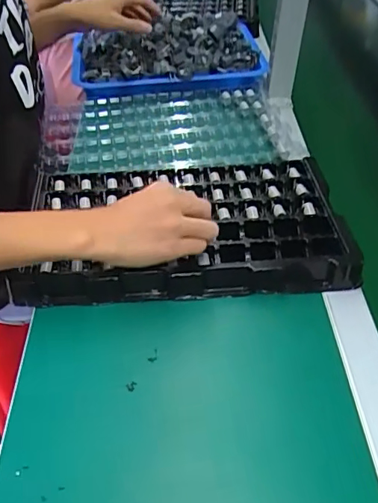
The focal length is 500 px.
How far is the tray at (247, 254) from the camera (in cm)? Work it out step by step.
Edges: (6, 274), (362, 254)
Actual size ≈ 41.2 cm
Size in the image = √((362 - 6)² + (274 - 254)²) = 357 px
Depth = focal length × actual size / size in the image = 500 × 41.2 / 357 = 57.7 cm
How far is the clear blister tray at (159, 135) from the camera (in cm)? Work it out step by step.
Edges: (43, 137), (297, 121)
Actual size ≈ 37.4 cm
Size in the image = √((297 - 43)² + (137 - 121)²) = 255 px
Depth = focal length × actual size / size in the image = 500 × 37.4 / 255 = 73.3 cm
